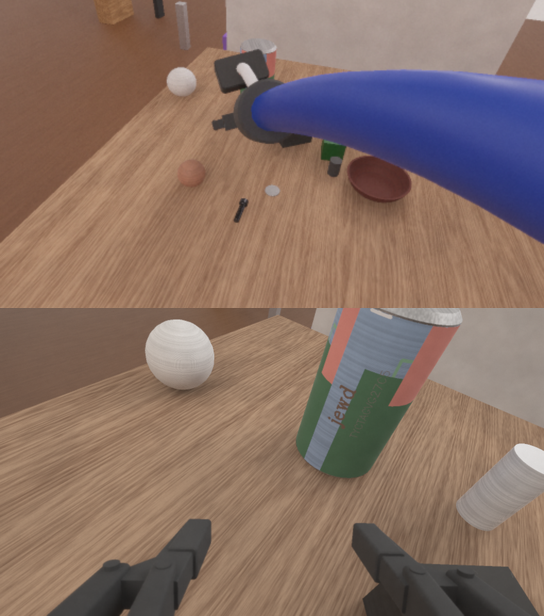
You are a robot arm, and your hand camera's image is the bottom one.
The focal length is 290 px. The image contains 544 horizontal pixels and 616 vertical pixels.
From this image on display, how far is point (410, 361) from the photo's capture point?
152 millimetres

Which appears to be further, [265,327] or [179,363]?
[265,327]

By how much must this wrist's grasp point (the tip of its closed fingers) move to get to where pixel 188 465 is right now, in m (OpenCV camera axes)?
(-0.063, -0.029, 0.074)

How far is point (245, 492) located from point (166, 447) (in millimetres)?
69

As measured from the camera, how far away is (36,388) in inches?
53.49

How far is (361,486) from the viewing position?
0.222 metres

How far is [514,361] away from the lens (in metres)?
0.470

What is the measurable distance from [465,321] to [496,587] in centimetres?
49.9

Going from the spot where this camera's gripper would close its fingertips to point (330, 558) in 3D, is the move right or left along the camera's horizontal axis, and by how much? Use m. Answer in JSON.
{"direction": "right", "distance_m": 0.031}

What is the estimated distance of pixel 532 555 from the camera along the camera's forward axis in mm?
205

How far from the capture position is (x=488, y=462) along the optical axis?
275 millimetres

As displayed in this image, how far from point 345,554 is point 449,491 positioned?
0.390 ft

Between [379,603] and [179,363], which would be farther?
[179,363]

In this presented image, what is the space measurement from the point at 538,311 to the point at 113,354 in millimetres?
1865

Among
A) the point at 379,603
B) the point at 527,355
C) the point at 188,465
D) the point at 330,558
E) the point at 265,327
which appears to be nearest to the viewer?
the point at 379,603

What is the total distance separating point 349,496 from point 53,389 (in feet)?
5.370

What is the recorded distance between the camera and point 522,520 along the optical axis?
22.8 centimetres

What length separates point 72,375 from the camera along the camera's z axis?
147.9 cm

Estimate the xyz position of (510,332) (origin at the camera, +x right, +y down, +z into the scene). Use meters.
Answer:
(0.373, -0.202, 0.454)

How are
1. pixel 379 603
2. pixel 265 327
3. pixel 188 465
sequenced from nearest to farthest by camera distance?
pixel 379 603 → pixel 188 465 → pixel 265 327

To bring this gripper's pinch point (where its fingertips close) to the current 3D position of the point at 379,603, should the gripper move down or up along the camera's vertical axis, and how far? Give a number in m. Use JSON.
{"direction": "down", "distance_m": 0.038}

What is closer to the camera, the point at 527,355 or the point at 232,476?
the point at 232,476

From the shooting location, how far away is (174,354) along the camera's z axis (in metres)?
0.225

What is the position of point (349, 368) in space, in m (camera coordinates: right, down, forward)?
(0.044, -0.053, 0.165)

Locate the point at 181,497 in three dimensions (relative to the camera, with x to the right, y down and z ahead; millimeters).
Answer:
(-58, 23, 185)

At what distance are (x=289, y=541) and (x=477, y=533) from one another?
14.2 cm

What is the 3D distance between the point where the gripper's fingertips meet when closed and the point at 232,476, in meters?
0.084
